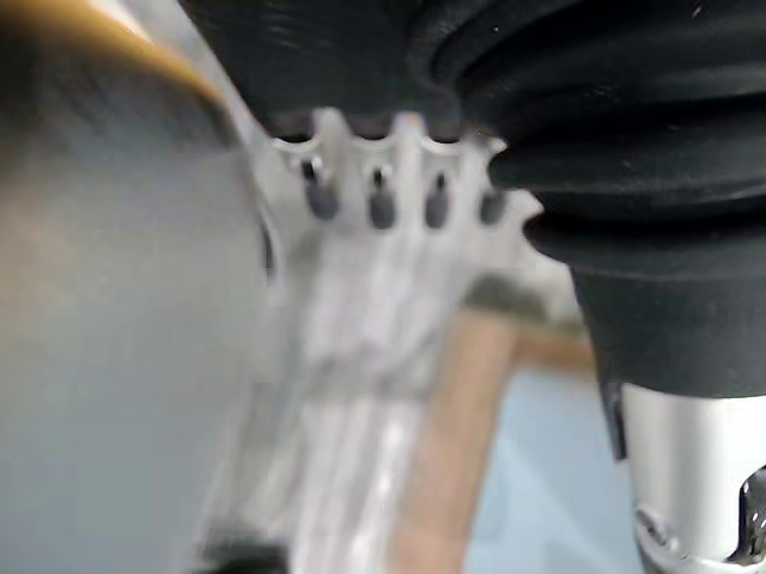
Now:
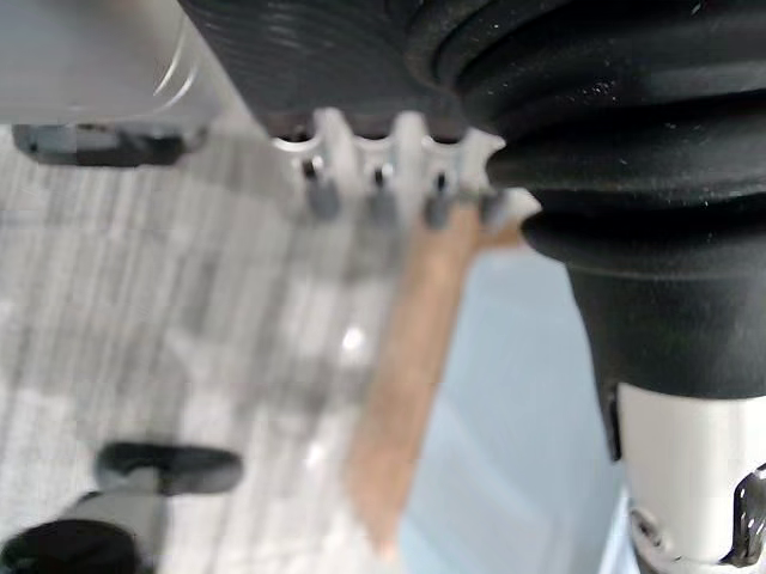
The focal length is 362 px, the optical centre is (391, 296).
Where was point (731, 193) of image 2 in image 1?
on the gripper
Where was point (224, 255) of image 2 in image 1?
[256, 354]
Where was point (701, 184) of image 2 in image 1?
on the gripper
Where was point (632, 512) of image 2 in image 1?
on the gripper
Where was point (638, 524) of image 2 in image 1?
on the gripper
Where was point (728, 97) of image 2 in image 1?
on the gripper
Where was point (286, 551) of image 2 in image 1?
out of view
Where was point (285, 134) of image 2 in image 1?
on the gripper
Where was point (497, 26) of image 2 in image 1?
on the gripper
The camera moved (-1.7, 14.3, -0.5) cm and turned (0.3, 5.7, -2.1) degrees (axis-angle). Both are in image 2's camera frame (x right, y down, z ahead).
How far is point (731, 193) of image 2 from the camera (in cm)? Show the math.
In image 1: it moves with the camera, so can't triangulate
Estimated depth ≈ 4.7 cm
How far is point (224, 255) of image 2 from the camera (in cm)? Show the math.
In image 1: (256, 354)
Lens distortion: small
With the camera's turn undone = (256, 354) rotated by (-0.3, -5.7, 2.1) degrees = (211, 353)
Parallax in y = 353 - 255 = 98 px
Pixels from centre = 353 - 296 = 57 px
Depth = (focal length * move down - pixels from centre * move ahead) / parallax = (362 * 14.3 - 57 * (-0.5)) / 98 = (5176.6 - (-28.5)) / 98 = 5205.1 / 98 = 53.1 cm
